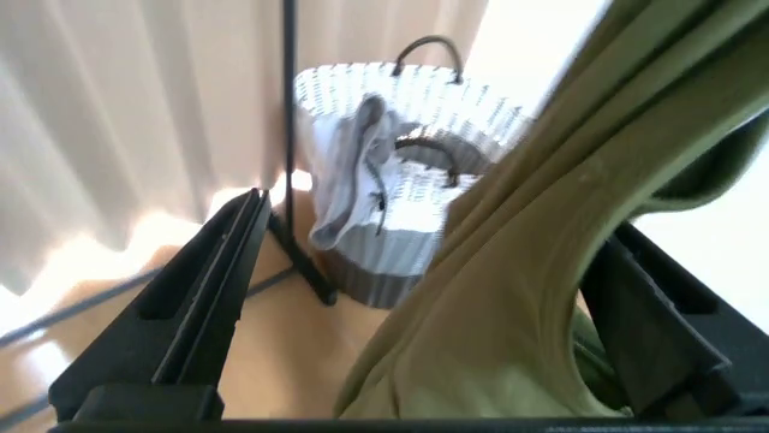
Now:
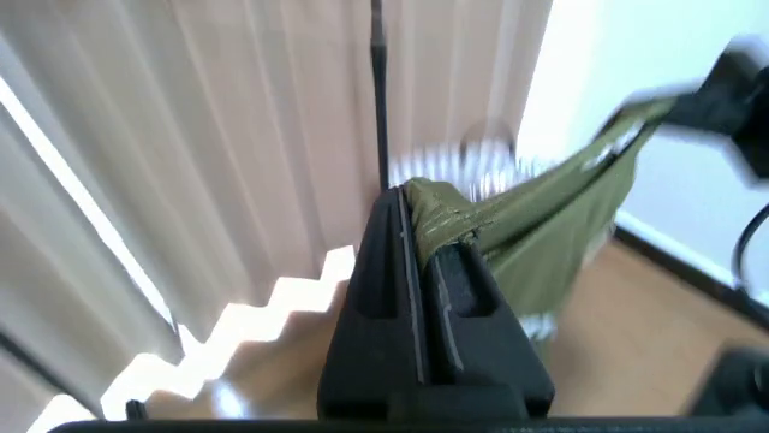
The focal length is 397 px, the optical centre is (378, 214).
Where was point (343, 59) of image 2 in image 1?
out of view
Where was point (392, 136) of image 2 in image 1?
[309, 43]
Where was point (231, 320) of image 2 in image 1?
[66, 263]
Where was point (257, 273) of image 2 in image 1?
[106, 202]
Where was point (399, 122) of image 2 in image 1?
[320, 25]
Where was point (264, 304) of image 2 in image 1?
[122, 249]
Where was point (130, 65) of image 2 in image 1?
out of view
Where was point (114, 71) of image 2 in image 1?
out of view
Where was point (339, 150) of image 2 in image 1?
[233, 45]
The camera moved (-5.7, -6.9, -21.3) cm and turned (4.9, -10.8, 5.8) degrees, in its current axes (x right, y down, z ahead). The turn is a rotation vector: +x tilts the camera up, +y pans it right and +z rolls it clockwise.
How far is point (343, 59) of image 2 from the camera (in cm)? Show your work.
Same point in image 1: out of view, so can't triangulate
Estimated depth ≈ 90.5 cm
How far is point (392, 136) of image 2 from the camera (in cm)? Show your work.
Same point in image 1: (309, 43)
Lens distortion: small
With the camera's turn undone = (309, 43) rotated by (-4.9, 10.8, -5.8) degrees = (371, 88)
Disparity in y = 88 − 136 = -48 px
Pixels from centre = 88 − 214 = -126 px
Depth = (focal length × move down − pixels from centre × move ahead) / disparity = (397 × (-6.9) − (-126) × (-21.3)) / (-48) = (-2739.3 − 2683.8) / (-48) = -5423.1 / (-48) = 113.0 cm
